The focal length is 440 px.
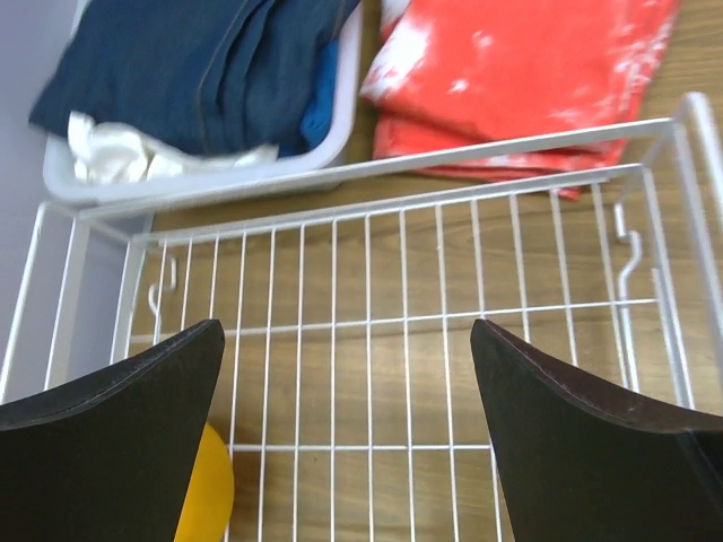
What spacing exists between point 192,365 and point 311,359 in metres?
0.244

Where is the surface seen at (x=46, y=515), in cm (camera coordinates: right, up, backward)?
(-5.1, -3.8, -7.0)

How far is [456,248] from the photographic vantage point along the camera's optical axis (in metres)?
0.356

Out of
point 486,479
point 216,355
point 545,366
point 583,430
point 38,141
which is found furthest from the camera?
point 38,141

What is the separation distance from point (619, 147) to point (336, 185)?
0.727ft

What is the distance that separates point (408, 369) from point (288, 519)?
0.148 m

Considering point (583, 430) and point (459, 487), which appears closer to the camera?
point (583, 430)

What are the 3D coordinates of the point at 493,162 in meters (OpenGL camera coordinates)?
(0.099, 0.088, -0.339)

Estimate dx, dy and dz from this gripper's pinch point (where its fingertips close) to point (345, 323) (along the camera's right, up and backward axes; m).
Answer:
(-0.009, -0.019, -0.210)

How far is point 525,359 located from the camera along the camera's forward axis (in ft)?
0.344

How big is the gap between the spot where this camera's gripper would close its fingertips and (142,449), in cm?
7.0

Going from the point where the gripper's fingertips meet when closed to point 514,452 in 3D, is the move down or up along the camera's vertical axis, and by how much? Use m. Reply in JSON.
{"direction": "down", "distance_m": 0.025}

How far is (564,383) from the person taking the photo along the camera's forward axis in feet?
0.296

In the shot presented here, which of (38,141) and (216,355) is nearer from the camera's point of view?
(216,355)

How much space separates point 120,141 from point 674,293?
0.416m

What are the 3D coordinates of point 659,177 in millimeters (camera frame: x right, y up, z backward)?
(221, 74, -328)

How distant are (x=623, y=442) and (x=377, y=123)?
34.1cm

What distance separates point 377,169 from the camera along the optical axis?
27.9 centimetres

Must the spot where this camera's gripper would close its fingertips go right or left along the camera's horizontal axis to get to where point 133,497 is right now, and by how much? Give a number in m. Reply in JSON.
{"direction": "left", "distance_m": 0.044}

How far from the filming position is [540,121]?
0.316 m

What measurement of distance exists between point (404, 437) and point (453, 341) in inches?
3.18

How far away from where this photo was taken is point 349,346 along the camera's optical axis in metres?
0.360

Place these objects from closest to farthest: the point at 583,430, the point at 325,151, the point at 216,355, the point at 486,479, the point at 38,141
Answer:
the point at 583,430 < the point at 216,355 < the point at 325,151 < the point at 486,479 < the point at 38,141

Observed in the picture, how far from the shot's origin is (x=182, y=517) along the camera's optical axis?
265 mm

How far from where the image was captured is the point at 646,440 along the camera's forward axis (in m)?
0.057

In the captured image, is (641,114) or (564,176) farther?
(641,114)

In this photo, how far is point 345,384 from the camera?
13.89 inches
